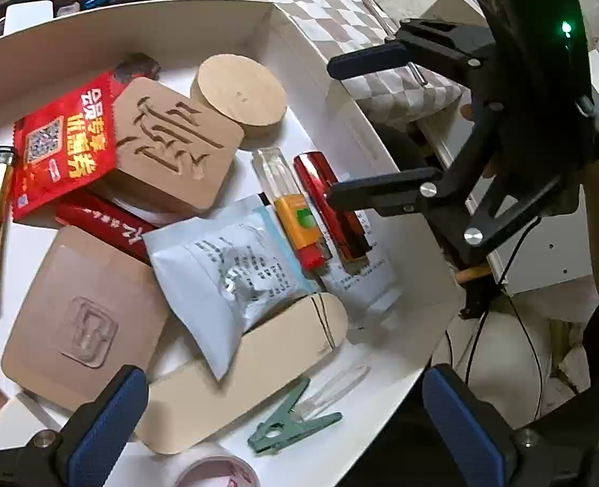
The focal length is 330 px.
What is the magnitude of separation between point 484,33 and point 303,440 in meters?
0.267

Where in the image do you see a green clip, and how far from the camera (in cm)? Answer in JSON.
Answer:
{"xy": [287, 429], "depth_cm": 15.6}

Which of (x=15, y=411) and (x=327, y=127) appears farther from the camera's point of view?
(x=327, y=127)

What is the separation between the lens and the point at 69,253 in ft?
0.387

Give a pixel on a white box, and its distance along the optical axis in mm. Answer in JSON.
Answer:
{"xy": [137, 27], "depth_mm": 157}

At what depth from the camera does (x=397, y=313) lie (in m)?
0.234

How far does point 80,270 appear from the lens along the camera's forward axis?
11.9 centimetres

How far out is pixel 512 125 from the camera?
12.7 cm

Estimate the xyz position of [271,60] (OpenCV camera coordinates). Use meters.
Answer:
(-0.021, -0.151, 0.239)

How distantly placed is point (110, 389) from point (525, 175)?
0.594 feet

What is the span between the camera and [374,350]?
0.211m

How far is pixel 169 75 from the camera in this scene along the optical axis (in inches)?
7.58

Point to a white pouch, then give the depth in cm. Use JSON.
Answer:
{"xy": [228, 282], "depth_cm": 14.9}

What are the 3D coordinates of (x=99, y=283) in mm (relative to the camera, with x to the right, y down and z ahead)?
(-86, 16, 123)

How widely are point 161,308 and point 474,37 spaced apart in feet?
0.770

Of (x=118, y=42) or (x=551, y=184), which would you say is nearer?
(x=551, y=184)

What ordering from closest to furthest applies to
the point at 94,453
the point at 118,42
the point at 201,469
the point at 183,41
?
the point at 94,453
the point at 201,469
the point at 118,42
the point at 183,41

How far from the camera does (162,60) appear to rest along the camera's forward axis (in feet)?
0.626

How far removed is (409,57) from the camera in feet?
0.599

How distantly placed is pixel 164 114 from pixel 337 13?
329mm
